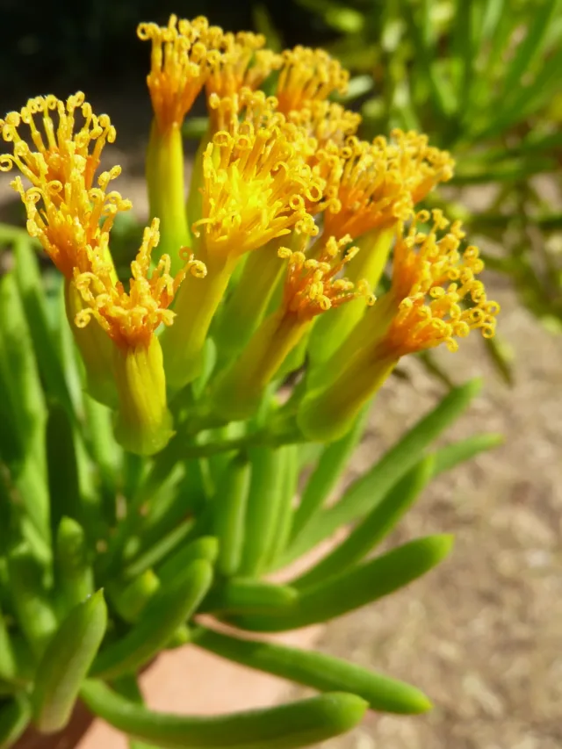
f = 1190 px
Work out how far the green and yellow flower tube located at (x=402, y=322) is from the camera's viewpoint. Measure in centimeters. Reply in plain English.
The camera is separated from the green and yellow flower tube located at (x=402, y=322) by 10.9cm.
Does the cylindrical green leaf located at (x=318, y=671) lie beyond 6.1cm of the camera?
Yes
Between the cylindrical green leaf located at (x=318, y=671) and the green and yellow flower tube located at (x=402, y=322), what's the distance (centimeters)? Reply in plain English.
The distance separating the cylindrical green leaf located at (x=318, y=671) and the green and yellow flower tube located at (x=402, y=322) is roughly 4.1cm.
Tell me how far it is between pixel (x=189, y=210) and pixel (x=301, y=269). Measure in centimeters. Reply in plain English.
As the crow flies, pixel (x=189, y=210) to pixel (x=301, y=269) is 1.9cm.
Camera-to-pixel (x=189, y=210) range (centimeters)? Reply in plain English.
Looking through the camera, pixel (x=189, y=210) is about 12.1cm away.
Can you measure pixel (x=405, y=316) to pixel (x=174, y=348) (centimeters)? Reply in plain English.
The distance of pixel (x=405, y=316) from pixel (x=174, y=348) is about 2.1cm.
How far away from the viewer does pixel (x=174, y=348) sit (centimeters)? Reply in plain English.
Measured from the camera, pixel (x=174, y=348) is 11.0cm away.
